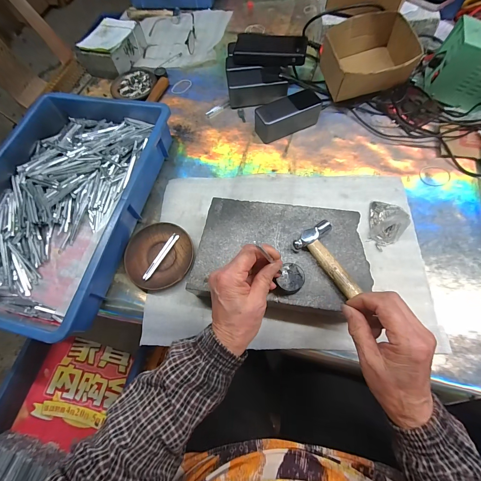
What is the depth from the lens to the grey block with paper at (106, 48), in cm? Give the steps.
Edges: (87, 72), (139, 23)
Physical size across the line of sight ≈ 18.4 cm
Size in the image = √((139 − 87)² + (72 − 23)²) = 71 px
Focal length ≈ 250 px
Depth = focal length × physical size / size in the image = 250 × 18.4 / 71 = 64.8 cm
